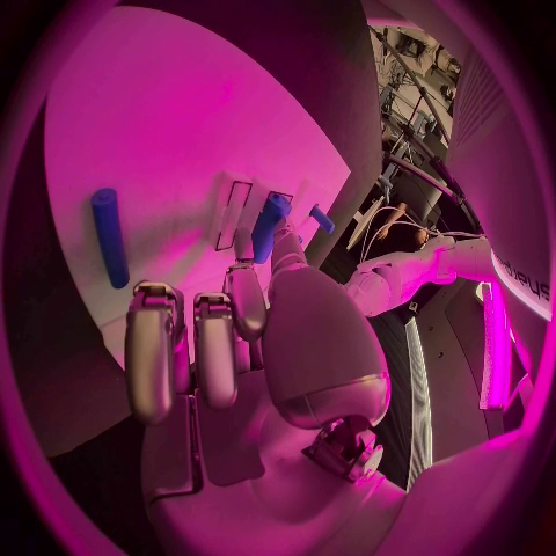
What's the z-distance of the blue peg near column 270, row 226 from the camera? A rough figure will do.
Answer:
14cm
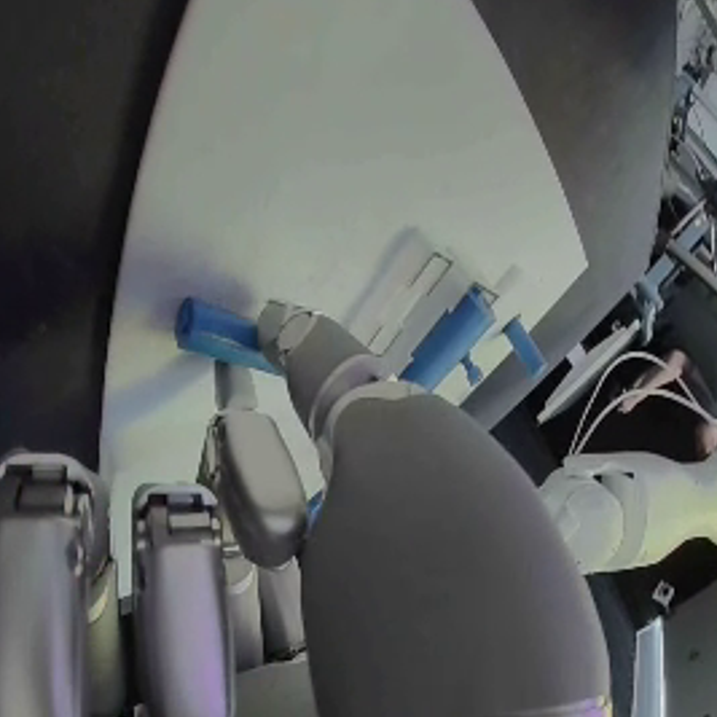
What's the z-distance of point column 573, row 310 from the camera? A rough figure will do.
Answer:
45cm
